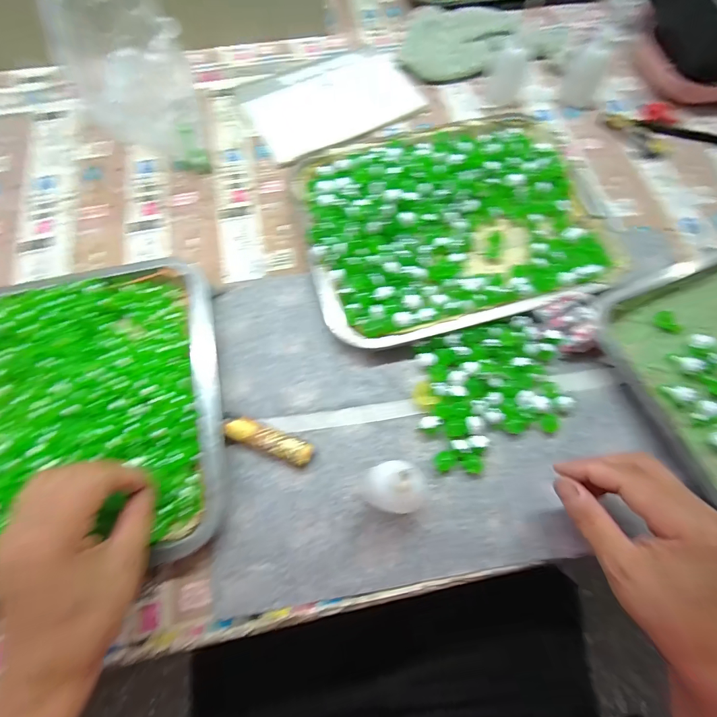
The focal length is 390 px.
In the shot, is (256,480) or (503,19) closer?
(256,480)

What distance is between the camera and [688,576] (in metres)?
0.217

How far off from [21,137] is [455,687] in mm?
804

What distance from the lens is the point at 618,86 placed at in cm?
48.9

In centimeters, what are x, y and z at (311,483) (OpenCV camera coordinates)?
(-3.8, 10.2, 31.5)

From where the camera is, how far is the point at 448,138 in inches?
16.75

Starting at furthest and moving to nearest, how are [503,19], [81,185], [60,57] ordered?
[503,19] > [81,185] > [60,57]

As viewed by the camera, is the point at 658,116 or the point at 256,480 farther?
the point at 658,116

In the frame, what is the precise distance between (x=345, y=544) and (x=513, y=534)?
0.130 metres

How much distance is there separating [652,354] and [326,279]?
1.009 ft

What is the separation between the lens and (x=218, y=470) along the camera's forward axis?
0.991 ft

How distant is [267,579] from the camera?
0.289m

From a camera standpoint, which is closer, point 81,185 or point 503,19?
point 81,185

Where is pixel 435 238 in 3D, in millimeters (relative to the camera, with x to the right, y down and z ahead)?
(78, -121, 393)

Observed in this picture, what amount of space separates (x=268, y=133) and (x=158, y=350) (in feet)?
0.941

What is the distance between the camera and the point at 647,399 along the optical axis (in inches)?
12.91

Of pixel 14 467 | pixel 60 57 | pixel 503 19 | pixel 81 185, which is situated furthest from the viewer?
pixel 503 19

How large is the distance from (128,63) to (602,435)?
1.703 feet

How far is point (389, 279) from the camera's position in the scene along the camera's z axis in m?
0.365

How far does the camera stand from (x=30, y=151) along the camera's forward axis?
0.441 metres

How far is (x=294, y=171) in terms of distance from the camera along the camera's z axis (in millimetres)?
416

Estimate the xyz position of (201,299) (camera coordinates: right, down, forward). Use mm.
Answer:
(-143, -54, 353)

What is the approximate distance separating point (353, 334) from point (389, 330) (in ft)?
0.106
